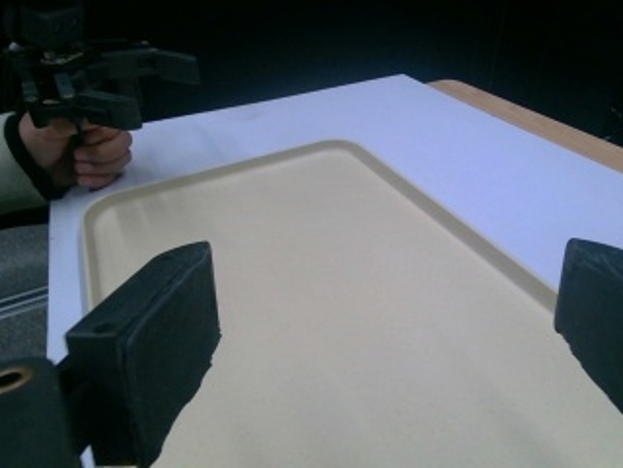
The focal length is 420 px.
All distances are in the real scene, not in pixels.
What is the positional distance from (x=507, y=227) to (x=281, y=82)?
0.717 meters

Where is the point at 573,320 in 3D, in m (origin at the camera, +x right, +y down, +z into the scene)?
(0.054, 0.018, 0.083)

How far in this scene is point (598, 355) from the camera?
0.077 m

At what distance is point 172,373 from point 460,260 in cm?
26.7

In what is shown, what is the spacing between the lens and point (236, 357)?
0.252 metres

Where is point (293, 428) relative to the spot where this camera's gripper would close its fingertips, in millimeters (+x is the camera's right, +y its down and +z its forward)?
(-28, 91, 103)

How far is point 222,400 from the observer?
0.230m

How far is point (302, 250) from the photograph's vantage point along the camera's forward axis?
0.327 m

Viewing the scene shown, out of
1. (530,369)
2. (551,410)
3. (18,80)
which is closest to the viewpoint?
(551,410)

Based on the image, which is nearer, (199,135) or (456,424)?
(456,424)

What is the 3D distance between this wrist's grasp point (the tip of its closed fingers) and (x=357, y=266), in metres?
0.199

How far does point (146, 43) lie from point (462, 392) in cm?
39.8

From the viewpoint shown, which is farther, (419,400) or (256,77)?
(256,77)

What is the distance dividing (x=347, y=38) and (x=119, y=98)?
0.762m

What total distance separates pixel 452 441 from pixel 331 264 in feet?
0.482

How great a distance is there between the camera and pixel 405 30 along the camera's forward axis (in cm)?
103.4

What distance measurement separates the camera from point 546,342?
0.241 meters

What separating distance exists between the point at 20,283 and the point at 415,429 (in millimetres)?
1200

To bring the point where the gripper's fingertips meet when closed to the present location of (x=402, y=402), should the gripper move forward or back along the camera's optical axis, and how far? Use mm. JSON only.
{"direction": "forward", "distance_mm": 108}

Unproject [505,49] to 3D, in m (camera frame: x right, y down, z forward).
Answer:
(0.667, -0.634, 1.397)

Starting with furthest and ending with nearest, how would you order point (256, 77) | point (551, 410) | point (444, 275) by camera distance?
point (256, 77)
point (444, 275)
point (551, 410)

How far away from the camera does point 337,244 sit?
1.083ft

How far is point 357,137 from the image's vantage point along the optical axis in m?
0.489

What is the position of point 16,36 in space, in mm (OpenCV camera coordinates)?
(-227, -153, 346)

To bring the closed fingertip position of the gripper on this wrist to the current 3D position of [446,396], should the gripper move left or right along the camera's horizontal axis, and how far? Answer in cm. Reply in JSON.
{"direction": "right", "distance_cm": 5.4}

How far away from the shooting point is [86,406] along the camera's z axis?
0.064m

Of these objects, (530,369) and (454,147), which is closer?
(530,369)
